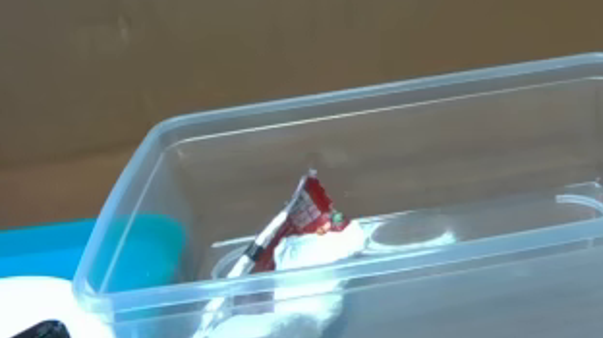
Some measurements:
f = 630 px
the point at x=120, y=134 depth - 64.6cm
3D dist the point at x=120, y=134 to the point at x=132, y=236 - 32.7cm
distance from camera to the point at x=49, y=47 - 60.1cm
